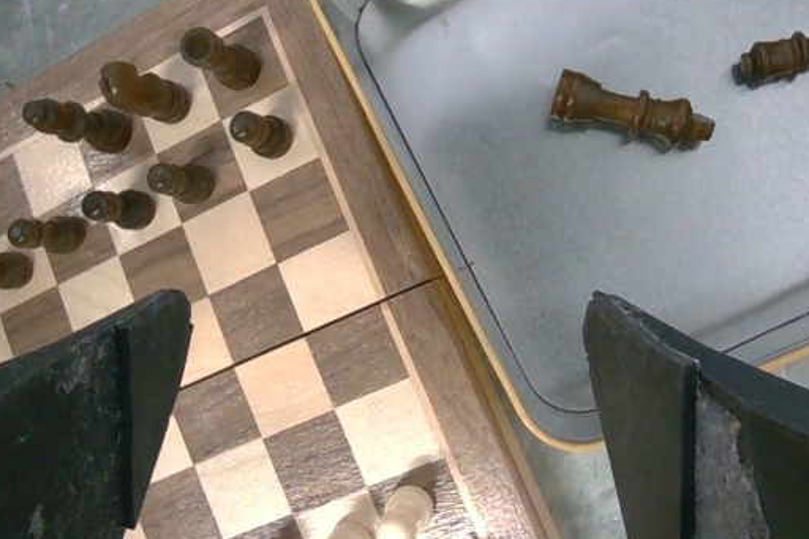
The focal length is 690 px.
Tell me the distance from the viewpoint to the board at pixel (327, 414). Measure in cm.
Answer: 24.8 centimeters.
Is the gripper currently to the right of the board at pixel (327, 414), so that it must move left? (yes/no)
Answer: Yes.
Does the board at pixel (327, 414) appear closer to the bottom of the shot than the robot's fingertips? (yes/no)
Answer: Yes.
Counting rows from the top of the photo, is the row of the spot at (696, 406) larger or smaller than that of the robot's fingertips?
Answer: Larger.
